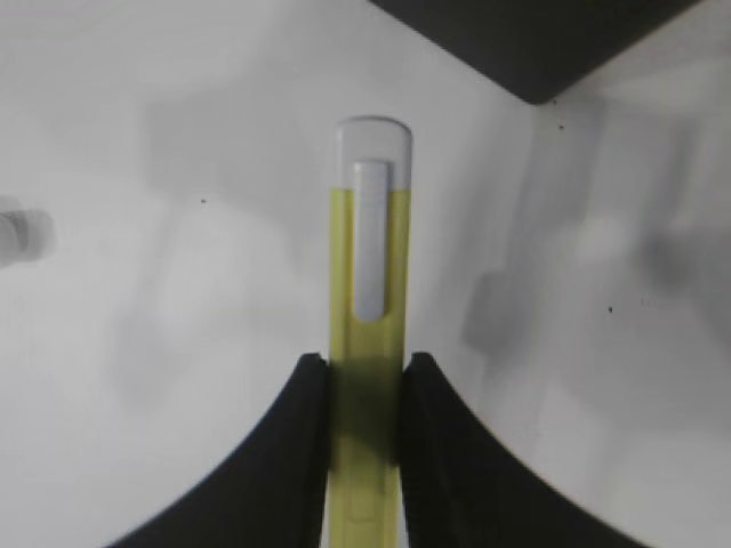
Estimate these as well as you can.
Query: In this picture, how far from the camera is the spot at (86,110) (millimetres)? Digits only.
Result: 169
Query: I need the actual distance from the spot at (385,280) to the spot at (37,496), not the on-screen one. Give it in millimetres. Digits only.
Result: 158
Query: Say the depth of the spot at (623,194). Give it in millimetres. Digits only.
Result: 158
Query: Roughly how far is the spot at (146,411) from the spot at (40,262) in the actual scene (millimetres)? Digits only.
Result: 57
